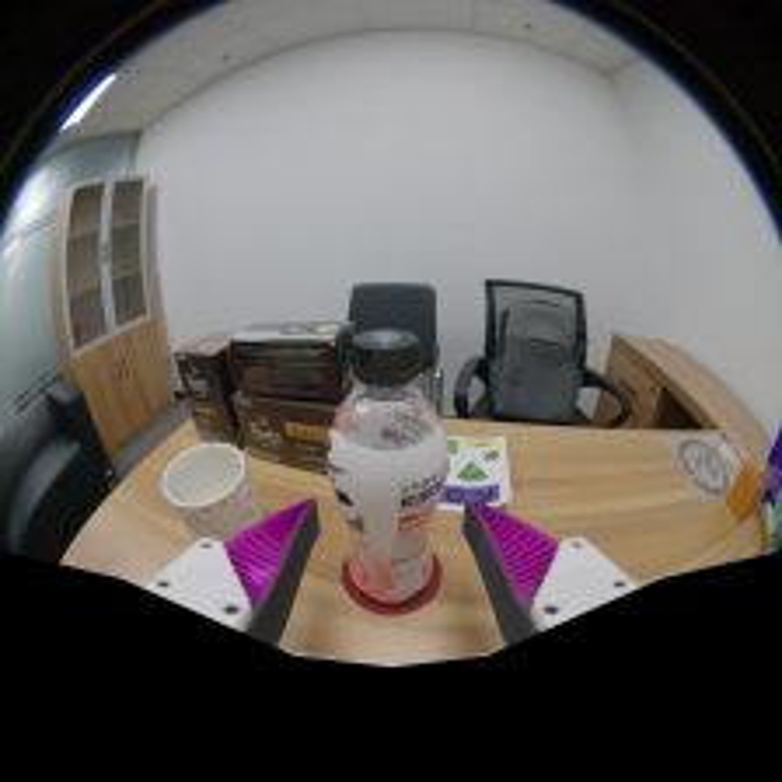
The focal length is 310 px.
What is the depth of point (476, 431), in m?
0.442
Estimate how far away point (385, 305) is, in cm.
125.2
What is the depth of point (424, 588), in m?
0.220
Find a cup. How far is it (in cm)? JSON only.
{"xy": [214, 469], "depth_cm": 27.0}
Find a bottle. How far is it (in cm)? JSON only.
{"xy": [385, 441], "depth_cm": 13.4}
